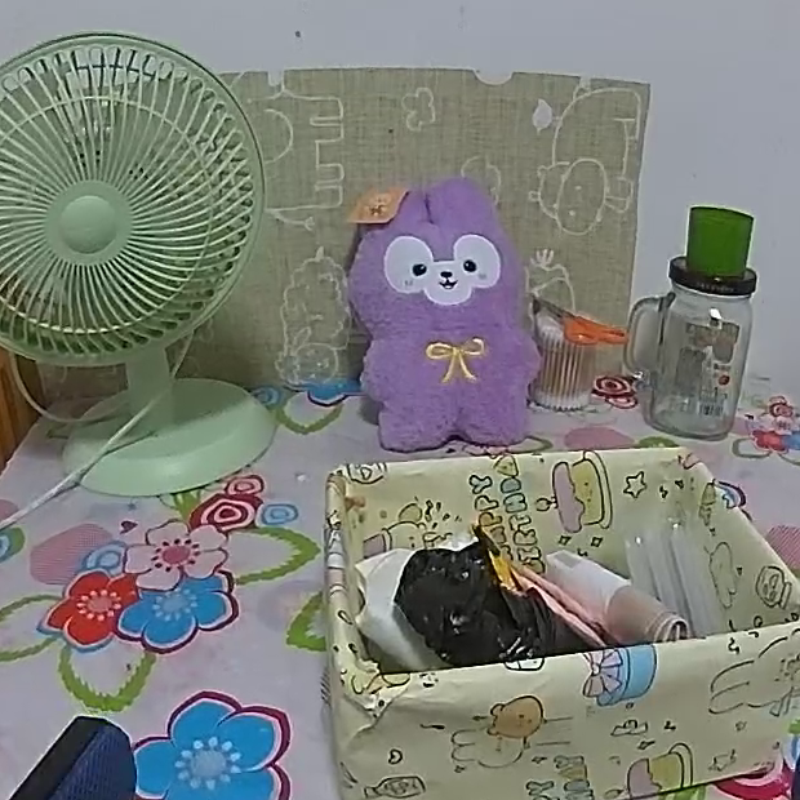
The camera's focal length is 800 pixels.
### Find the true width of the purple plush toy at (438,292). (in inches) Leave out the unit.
5.0

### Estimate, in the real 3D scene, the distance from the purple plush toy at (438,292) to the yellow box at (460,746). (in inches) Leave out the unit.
15.4

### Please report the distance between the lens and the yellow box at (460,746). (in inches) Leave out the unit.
11.2

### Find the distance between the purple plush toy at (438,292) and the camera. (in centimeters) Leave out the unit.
58.8

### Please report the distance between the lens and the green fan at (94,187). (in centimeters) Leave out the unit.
39.2

